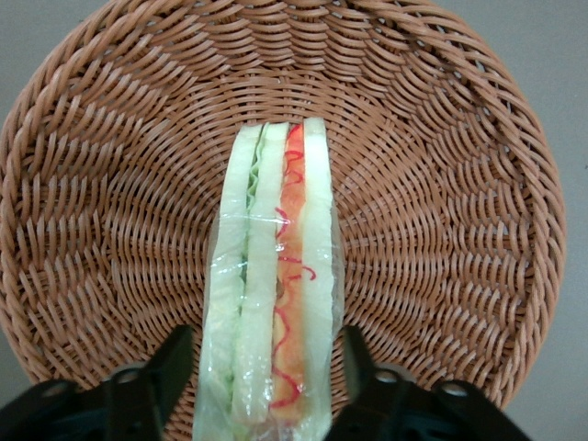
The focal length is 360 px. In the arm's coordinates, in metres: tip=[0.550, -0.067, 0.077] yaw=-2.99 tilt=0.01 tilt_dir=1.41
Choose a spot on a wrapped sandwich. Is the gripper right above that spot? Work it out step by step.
Wrapped sandwich: at (277, 265)
Spot straight below the gripper: (270, 339)
Error right in the image ≈ 0.005 m
Error up in the image ≈ 0.040 m
Image right, in the arm's axes = (cos(yaw), sin(yaw)) = (cos(-2.99), sin(-2.99)) = (-0.989, -0.151)
Image up, in the arm's axes = (-sin(yaw), cos(yaw)) = (0.151, -0.989)
Move = error right * image right + error up * image up = 0.005 * (-0.989, -0.151) + 0.040 * (0.151, -0.989) = (0.001, -0.040) m
Goal = tip + move = (0.550, -0.067) + (0.001, -0.040) = (0.551, -0.107) m
Length of the move = sqrt(0.001^2 + (-0.040)^2) = 0.040 m
Lined up (within 0.02 m)? 0.040 >= 0.02, so no
